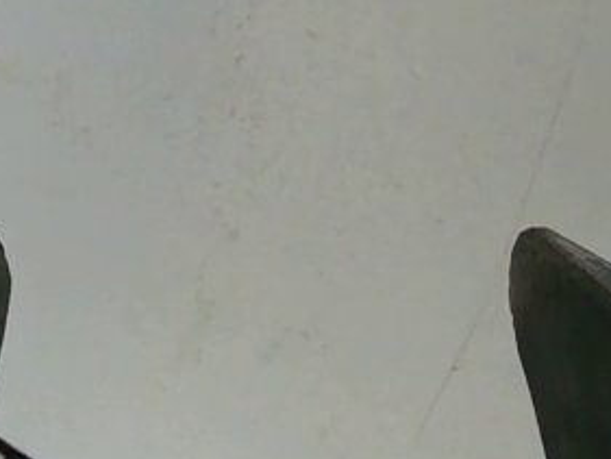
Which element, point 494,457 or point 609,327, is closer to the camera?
point 609,327

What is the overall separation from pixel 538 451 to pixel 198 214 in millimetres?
183

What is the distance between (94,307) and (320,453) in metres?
0.131

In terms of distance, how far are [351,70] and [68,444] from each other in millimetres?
224

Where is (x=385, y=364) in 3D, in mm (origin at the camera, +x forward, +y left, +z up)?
(415, -34, -57)

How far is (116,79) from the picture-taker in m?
0.471

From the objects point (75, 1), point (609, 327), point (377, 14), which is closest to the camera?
point (609, 327)

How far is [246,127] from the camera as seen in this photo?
1.465ft

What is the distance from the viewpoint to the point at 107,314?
1.500 ft

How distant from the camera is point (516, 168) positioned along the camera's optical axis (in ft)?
1.336

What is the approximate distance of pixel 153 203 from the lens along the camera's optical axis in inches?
17.99

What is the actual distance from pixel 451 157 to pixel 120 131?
0.544 feet

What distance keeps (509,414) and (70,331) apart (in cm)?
21.1

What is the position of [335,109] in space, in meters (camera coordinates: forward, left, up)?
(0.434, -0.014, 0.056)

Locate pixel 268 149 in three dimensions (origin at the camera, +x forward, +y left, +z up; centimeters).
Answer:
(44.2, 1.8, 3.9)

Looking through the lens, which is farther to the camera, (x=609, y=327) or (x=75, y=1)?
(x=75, y=1)

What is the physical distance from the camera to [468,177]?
0.413 m

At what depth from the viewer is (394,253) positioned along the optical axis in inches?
16.49

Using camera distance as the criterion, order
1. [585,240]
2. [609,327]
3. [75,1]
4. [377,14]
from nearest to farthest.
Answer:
[609,327]
[585,240]
[377,14]
[75,1]

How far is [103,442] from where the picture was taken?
17.74 inches

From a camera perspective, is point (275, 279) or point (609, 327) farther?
point (275, 279)

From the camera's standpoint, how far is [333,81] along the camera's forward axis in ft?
1.430

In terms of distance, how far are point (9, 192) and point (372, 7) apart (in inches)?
8.27
